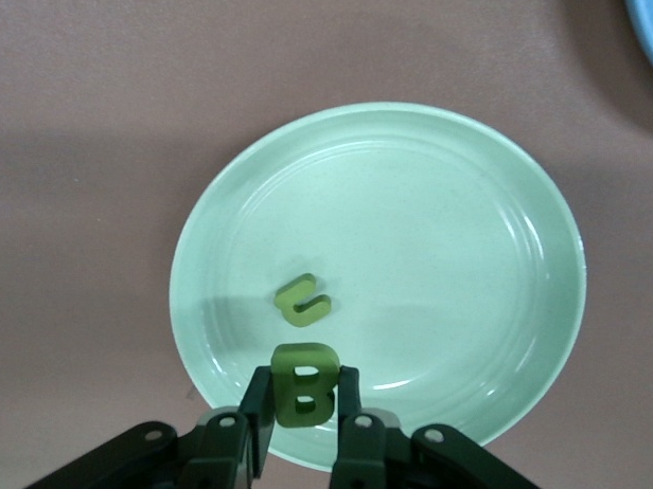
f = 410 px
Input: Estimate how far from the lens the green letter at (299, 296) is. Measure in mm. Number only.
Output: 209
Input: Which of pixel (244, 364) and pixel (408, 142) is the camera farther from?
Output: pixel (244, 364)
Input: Say which is more distant from the camera: pixel (157, 436) or pixel (110, 149).
Output: pixel (110, 149)
Input: How far away does the pale green plate at (498, 203) sit from the point where this was shot in mm? Number only.
Output: 197
Input: Which of these is closer to the viewer: pixel (639, 319) or pixel (337, 98)?
Output: pixel (337, 98)
